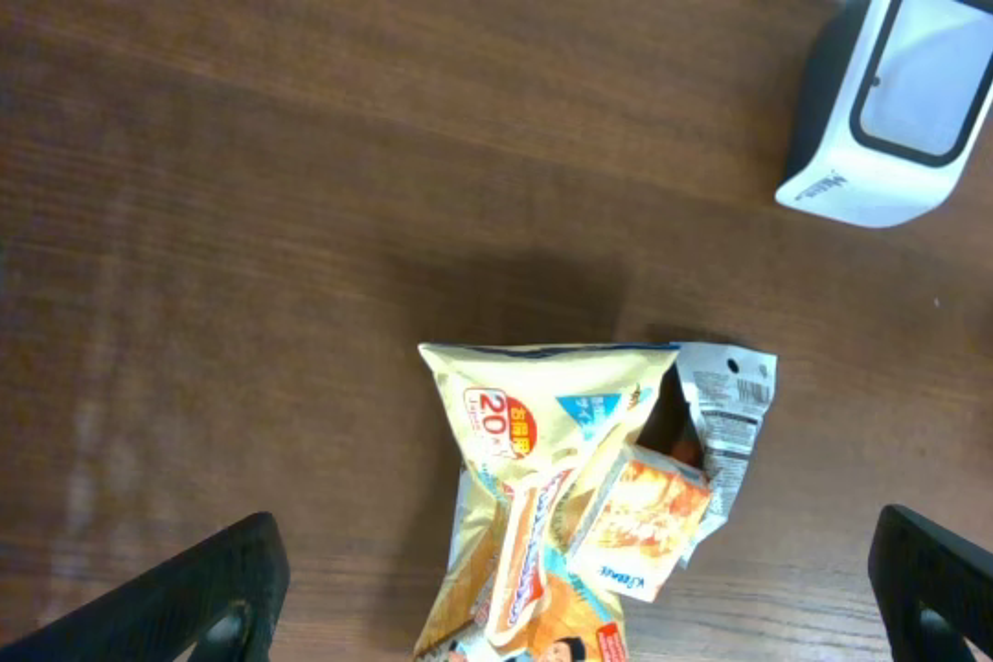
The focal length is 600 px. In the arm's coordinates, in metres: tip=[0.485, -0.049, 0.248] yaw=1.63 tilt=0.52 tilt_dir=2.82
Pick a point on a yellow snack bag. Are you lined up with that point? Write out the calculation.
Yellow snack bag: pixel (550, 403)
Going straight down, the gripper lands at: (497, 415)
Gap right in the picture ≈ 0.026 m
Gap up in the picture ≈ 0.004 m
Picture right, in the arm's axes = (cos(yaw), sin(yaw)) = (cos(1.63), sin(1.63)) = (-0.059, 0.998)
Picture up, in the arm's axes = (-sin(yaw), cos(yaw)) = (-0.998, -0.059)
Move = gap right · picture right + gap up · picture up = 0.026 · (-0.059, 0.998) + 0.004 · (-0.998, -0.059) = (-0.006, 0.026) m
New position = tip + move = (0.485, -0.049) + (-0.006, 0.026) = (0.479, -0.023) m
Length of the move = √((-0.006)² + 0.026²) = 0.027 m
Lined up (within 0.02 m)? 0.027 ≥ 0.02, so no
